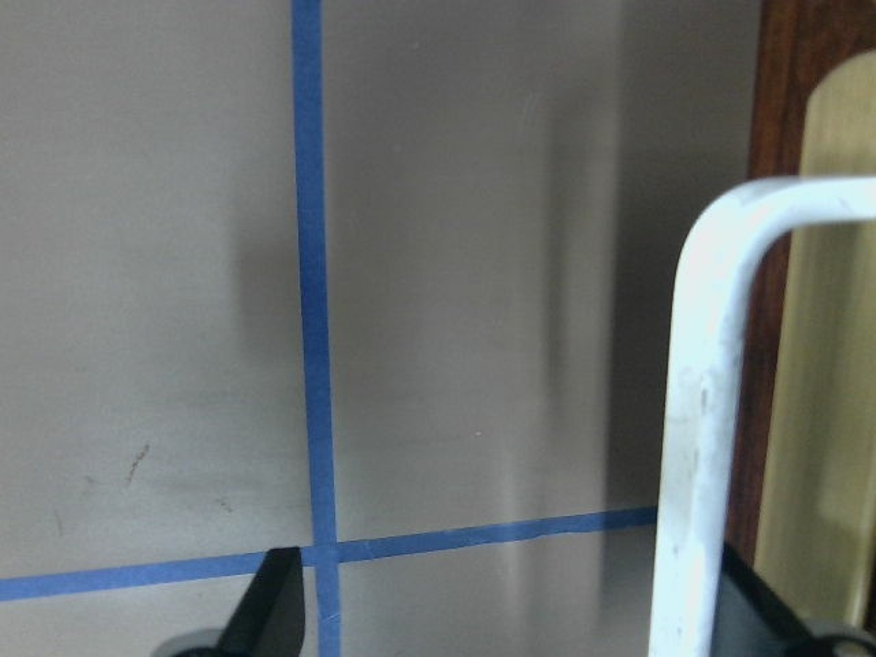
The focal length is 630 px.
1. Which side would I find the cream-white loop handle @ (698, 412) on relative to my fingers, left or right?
Right
